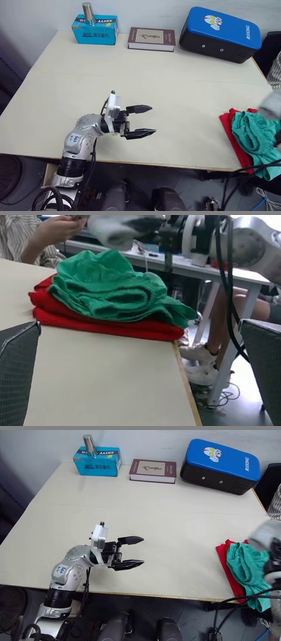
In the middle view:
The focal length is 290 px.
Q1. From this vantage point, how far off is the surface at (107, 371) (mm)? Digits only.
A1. 324

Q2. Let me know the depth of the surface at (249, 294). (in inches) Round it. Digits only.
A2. 47

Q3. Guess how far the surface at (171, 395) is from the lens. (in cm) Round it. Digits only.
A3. 32

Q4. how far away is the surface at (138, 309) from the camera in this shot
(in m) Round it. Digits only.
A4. 0.42

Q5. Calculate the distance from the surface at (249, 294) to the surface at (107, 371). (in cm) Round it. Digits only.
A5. 101

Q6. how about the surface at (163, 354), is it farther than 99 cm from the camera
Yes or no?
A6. no

